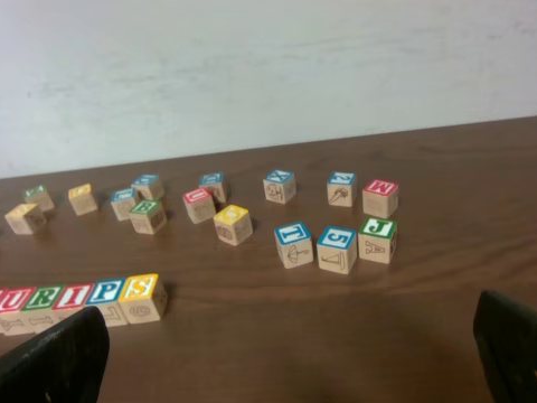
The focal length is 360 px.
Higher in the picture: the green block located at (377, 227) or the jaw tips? The green block located at (377, 227).
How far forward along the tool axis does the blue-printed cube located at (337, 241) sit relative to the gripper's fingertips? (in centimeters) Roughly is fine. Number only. 22
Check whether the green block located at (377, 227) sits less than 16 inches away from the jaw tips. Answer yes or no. Yes.
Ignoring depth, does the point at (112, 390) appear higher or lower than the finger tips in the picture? Lower.
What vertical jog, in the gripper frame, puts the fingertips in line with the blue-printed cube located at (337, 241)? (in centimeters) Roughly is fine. 10 down
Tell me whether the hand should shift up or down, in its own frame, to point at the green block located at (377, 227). down
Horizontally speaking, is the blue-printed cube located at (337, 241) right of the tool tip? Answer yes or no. Yes.
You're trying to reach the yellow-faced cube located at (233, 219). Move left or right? left
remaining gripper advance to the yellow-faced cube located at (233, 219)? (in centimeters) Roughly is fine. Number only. 27
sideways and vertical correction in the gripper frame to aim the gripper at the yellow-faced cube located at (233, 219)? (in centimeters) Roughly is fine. 5 to the left, 11 down
